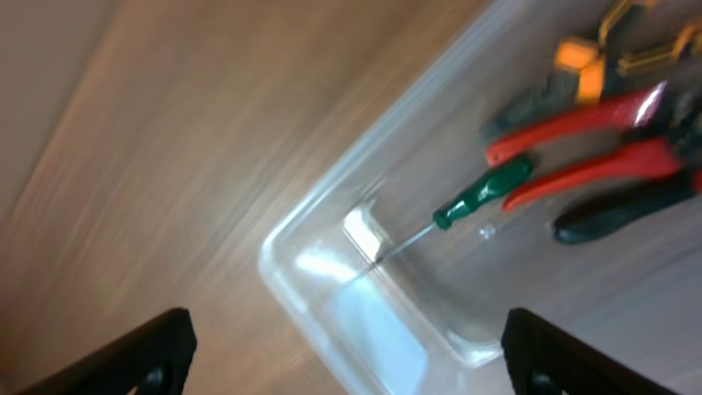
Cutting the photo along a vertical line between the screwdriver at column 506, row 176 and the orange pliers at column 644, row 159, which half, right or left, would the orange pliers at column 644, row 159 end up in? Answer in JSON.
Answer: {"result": "right"}
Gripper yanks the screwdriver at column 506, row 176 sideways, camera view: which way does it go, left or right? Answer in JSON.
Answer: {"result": "left"}
